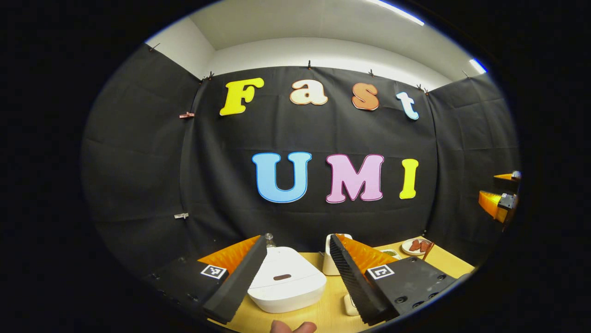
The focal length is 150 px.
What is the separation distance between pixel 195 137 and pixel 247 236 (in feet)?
2.626

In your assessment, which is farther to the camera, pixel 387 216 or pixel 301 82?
pixel 301 82

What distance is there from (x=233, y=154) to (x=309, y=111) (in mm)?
530

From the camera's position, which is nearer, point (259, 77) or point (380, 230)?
point (380, 230)

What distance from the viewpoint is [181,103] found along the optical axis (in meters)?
0.696

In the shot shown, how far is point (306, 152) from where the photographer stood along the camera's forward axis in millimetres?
802

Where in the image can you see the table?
(330, 310)

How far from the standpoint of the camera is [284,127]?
0.809 m

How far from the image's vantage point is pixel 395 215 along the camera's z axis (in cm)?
71.1

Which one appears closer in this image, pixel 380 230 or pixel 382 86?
pixel 380 230

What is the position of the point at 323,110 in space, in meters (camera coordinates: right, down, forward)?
(0.160, -0.405, 0.811)

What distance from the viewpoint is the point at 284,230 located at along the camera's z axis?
2.579 feet

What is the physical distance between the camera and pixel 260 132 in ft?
2.661

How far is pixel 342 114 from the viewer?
2.629 feet

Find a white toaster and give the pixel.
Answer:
[328,259]

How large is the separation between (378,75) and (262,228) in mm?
1537

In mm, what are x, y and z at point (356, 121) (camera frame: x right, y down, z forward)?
(359, -328, 797)

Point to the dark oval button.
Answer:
[282,277]

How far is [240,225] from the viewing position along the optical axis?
789 millimetres

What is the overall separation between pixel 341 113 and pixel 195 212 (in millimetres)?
1180

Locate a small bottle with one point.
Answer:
[269,239]
